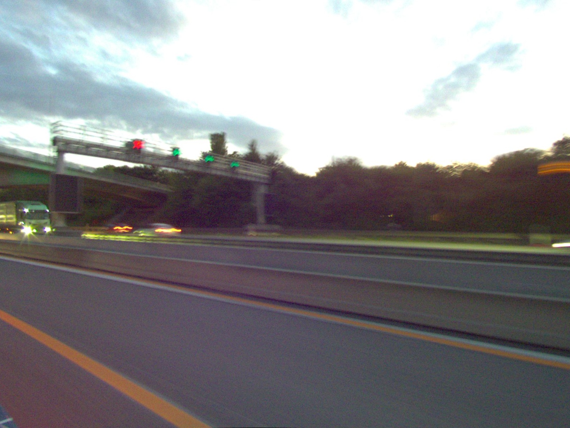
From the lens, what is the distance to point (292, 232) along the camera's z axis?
3397cm

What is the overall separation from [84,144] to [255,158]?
1017 inches

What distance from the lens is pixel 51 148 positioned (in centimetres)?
2253

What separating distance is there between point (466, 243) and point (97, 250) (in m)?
23.3

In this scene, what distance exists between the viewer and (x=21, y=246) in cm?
1368

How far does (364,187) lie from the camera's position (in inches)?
1390

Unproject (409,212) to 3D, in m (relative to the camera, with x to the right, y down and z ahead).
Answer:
(10.71, -0.14, 31.73)

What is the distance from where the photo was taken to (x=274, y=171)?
47.9m

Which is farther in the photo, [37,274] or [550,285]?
[37,274]

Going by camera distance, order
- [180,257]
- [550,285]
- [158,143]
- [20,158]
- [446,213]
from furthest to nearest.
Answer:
[20,158] > [446,213] > [158,143] > [180,257] > [550,285]

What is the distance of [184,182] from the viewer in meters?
51.8

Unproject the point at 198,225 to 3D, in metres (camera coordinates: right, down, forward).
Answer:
(-11.99, 1.55, 48.71)

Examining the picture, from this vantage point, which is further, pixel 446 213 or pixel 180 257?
pixel 446 213

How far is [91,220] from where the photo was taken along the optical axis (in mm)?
65289

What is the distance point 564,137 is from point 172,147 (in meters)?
42.6

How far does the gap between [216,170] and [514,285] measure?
31876 mm

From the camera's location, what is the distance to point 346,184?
40515 millimetres

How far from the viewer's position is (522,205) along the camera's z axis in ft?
89.3

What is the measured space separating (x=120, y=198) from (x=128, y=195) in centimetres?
1092

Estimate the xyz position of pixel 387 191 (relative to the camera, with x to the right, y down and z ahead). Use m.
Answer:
(9.95, -2.11, 35.73)

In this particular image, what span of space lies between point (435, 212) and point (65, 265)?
2799 cm

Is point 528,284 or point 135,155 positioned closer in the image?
point 528,284

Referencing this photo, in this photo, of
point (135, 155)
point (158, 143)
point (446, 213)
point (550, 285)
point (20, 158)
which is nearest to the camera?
point (550, 285)
